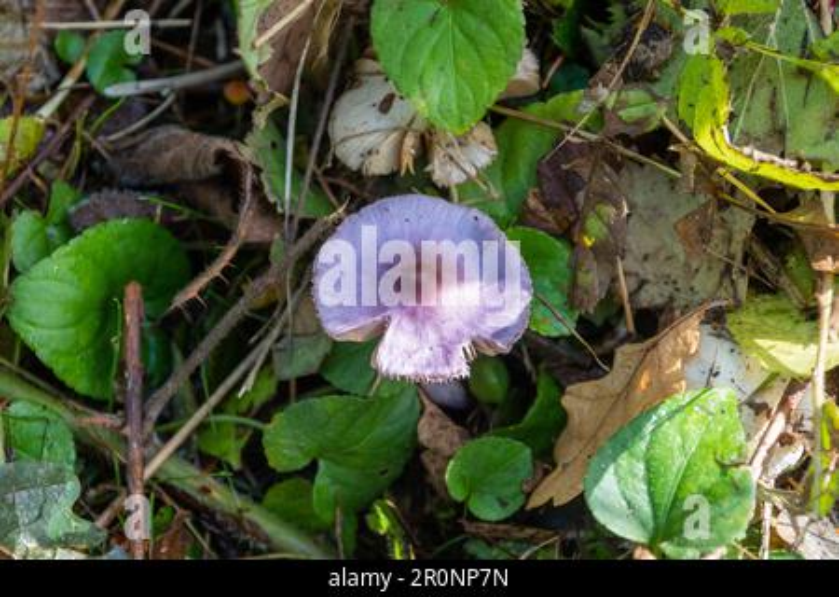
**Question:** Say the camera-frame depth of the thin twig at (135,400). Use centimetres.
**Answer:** 26.1 cm.

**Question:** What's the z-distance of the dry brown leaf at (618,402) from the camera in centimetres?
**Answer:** 25.8 cm.

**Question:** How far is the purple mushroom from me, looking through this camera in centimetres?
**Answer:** 24.5 cm.

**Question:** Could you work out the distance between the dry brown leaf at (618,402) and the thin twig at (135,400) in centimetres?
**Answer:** 6.9 cm.

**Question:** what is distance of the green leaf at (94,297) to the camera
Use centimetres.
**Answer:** 26.5 cm.

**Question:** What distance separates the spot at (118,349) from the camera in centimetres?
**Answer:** 26.7 cm.

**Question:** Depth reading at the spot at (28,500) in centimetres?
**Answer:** 24.9 cm.

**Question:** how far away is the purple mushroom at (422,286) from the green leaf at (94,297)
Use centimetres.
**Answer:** 5.2 cm.

